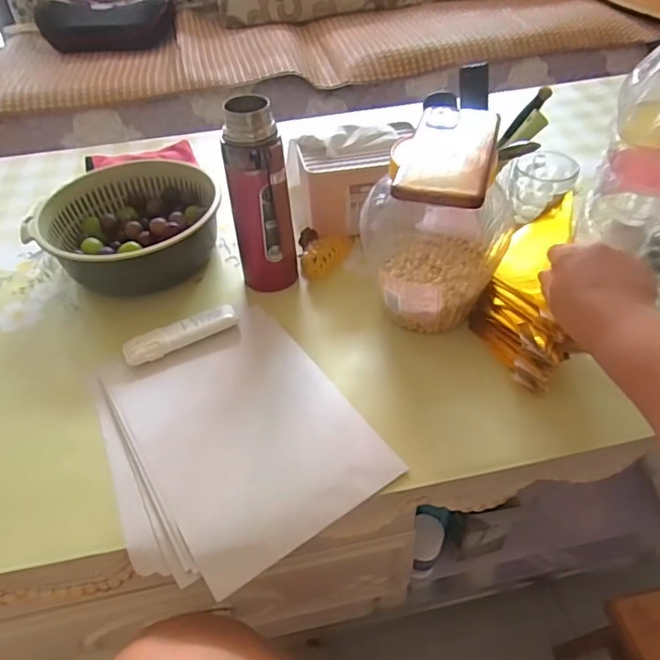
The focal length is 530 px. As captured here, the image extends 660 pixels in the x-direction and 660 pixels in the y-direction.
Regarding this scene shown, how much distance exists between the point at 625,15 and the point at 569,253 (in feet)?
4.86

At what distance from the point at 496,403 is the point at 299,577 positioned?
1.072 feet

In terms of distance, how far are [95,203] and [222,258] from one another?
0.20 metres

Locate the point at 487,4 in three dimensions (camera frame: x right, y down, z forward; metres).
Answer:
(0.500, -1.032, 1.683)

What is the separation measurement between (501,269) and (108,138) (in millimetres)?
1133

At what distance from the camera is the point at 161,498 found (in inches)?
17.92

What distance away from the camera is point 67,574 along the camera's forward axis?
1.511ft

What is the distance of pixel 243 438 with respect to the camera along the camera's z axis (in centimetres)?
50.0

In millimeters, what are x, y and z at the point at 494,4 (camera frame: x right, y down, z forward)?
(524, -1034, 1687)

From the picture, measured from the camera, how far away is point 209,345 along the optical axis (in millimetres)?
581

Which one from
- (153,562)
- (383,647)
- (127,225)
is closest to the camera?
(153,562)

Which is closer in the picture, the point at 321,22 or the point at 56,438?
the point at 56,438

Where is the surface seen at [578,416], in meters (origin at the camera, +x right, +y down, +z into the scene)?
(0.237, 0.083, 0.506)

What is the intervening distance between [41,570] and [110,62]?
4.623ft

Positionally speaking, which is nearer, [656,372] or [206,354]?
[656,372]

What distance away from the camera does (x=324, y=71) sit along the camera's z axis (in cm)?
139.5

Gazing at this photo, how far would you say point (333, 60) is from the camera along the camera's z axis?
1.43 meters

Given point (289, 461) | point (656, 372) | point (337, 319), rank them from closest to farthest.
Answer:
point (656, 372), point (289, 461), point (337, 319)

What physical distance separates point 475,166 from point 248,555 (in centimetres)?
37.6

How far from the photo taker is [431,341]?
22.85 inches

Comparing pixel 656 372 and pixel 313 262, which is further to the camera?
pixel 313 262

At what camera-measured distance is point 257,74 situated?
1.35 meters

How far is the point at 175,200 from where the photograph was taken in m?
0.75
